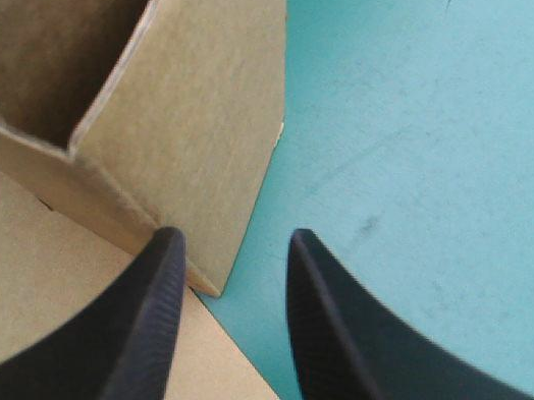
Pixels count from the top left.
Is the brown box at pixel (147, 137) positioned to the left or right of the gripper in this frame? Left
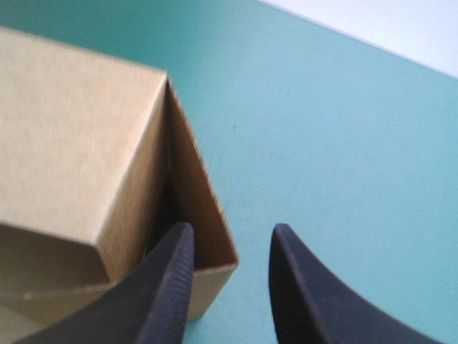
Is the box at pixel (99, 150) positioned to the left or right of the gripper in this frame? Left
